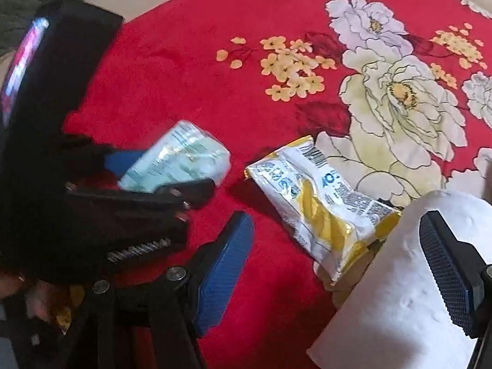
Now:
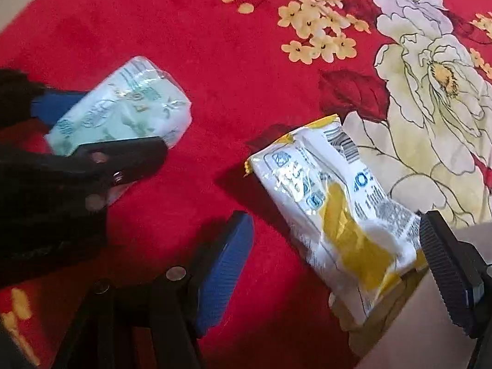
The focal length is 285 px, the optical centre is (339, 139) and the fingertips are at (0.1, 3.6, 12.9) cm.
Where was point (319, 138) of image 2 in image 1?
[295, 152]
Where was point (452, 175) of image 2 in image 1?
[409, 170]
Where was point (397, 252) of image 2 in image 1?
[357, 225]
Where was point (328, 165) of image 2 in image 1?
[302, 169]
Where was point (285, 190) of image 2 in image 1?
[272, 187]
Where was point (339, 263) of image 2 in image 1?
[317, 237]
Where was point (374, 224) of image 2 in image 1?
[340, 207]
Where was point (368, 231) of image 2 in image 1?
[334, 211]
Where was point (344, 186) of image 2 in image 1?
[313, 181]
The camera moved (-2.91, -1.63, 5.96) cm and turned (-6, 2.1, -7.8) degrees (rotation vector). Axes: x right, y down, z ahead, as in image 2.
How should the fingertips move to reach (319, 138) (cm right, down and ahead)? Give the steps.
Same point in image 1: (295, 152)
Lens distortion: small
With the camera's turn undone = (295, 152) rotated by (6, -2.1, 7.8) degrees = (285, 115)
Disparity in x = 285 − 319 = -34 px
Pixels from centre = 285 − 339 = -54 px
Depth = (focal length × move right − pixels from centre × move ahead) ÷ disparity = (285 × (-2.91) − (-54) × 5.96) ÷ (-34) = (-829.35 − (-321.84)) ÷ (-34) = -507.51 ÷ (-34) = 14.9 cm
Right of the camera = (x − centre x) × depth ÷ focal length = (319 − 339) × 14.9 ÷ 285 = -1.0 cm
Down from the camera = (y − centre y) × depth ÷ focal length = (138 − 139) × 14.9 ÷ 285 = -0.1 cm
Offset = (right, down, depth) − fingertips = (-1.0, -0.1, 14.9) − (0.1, 3.6, 12.9) = (-1.1, -3.7, 2.0) cm
Would closing now pinch that exact spot? no
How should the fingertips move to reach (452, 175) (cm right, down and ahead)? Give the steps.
Same point in image 1: (409, 170)
Lens distortion: too large to triangulate
Depth ≈ 18.8 cm
Right of the camera ≈ 8.0 cm
Down from the camera ≈ 2.5 cm
Offset = (right, down, depth) − fingertips = (8.0, 2.5, 18.8) − (0.1, 3.6, 12.9) = (7.9, -1.1, 5.9) cm
Would closing now pinch that exact spot? no
